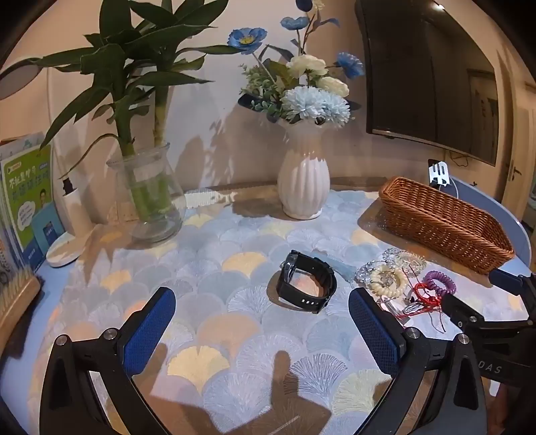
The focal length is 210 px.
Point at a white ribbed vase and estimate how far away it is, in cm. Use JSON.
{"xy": [304, 174], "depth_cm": 31.6}
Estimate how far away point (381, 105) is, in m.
0.302
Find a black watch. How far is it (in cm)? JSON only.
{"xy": [289, 268], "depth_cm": 21.0}
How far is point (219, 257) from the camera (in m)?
0.286
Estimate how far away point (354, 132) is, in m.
0.431
